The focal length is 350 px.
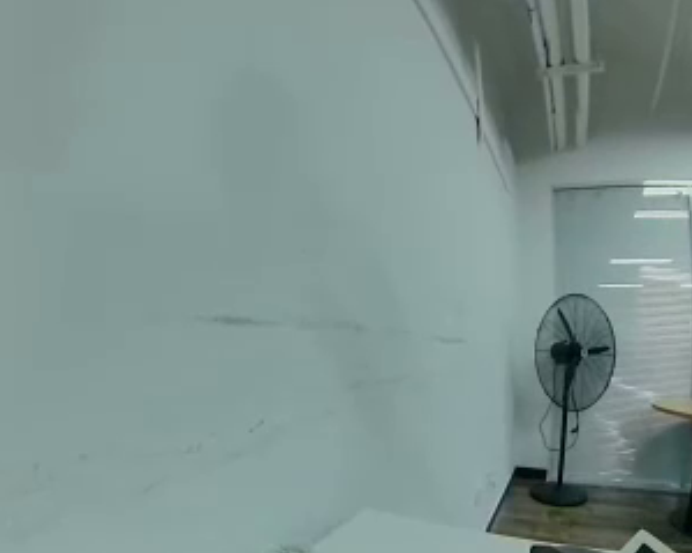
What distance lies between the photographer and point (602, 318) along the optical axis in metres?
1.949

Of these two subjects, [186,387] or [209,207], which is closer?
[186,387]

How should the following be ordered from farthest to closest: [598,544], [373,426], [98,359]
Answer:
1. [598,544]
2. [373,426]
3. [98,359]

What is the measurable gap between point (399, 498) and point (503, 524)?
59.02 inches

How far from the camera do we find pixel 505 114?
2.458 m

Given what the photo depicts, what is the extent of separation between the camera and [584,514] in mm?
1485

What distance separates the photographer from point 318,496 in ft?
1.518

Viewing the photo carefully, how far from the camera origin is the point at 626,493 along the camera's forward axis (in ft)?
5.281

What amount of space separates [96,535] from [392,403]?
1.882 ft

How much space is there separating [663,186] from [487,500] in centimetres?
257.5

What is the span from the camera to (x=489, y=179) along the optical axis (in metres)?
1.761

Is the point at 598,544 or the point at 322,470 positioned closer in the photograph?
the point at 322,470

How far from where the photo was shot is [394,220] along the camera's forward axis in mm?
813

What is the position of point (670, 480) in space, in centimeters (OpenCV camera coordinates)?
(233.0, 130.3, 154.6)

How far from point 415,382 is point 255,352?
488 millimetres

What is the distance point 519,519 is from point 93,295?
2274mm

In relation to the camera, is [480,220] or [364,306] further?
[480,220]

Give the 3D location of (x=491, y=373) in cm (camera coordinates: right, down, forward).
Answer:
(70.5, 44.8, 154.5)

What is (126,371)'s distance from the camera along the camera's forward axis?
0.999 feet

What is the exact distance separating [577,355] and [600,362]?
0.722 ft

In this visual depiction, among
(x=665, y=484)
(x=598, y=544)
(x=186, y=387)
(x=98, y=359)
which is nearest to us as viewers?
(x=98, y=359)

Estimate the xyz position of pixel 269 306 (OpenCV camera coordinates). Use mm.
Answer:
(-102, 38, 471)

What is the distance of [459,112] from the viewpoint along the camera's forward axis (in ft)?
4.605
